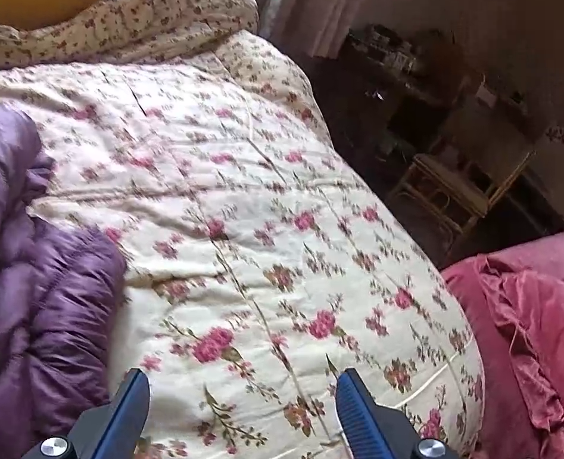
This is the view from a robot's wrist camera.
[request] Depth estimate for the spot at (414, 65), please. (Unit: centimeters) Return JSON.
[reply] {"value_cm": 163.1}
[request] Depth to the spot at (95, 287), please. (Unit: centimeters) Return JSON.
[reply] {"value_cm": 17.7}
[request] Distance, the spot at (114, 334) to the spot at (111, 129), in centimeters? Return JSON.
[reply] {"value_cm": 25.5}
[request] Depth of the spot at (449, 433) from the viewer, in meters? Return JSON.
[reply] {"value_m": 0.246}
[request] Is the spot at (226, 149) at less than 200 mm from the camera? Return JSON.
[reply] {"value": false}
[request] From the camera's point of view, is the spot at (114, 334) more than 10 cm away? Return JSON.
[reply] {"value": true}
